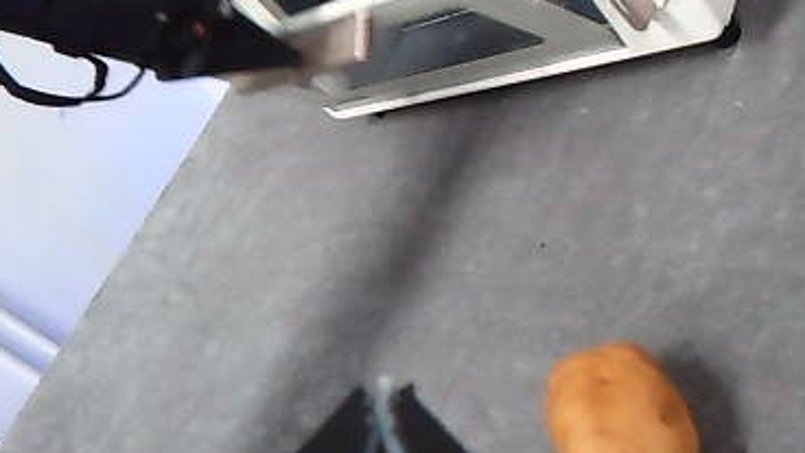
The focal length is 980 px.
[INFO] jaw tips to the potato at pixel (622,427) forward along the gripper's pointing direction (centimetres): 25.2
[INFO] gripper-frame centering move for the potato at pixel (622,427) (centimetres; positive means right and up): (10.2, -16.9)
